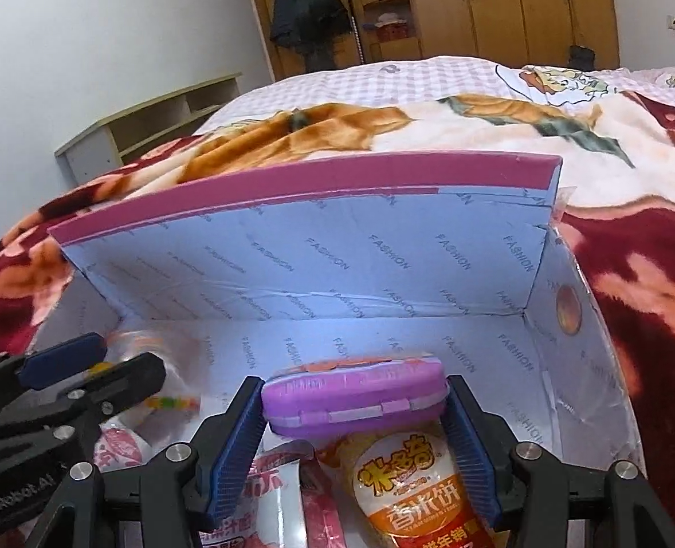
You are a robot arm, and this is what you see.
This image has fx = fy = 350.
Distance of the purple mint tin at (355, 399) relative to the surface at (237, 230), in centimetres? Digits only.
9.1

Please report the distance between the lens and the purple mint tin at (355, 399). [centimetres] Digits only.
9.6

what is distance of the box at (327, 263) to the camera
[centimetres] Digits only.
15.6

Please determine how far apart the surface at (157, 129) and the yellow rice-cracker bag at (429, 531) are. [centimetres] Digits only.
178.5

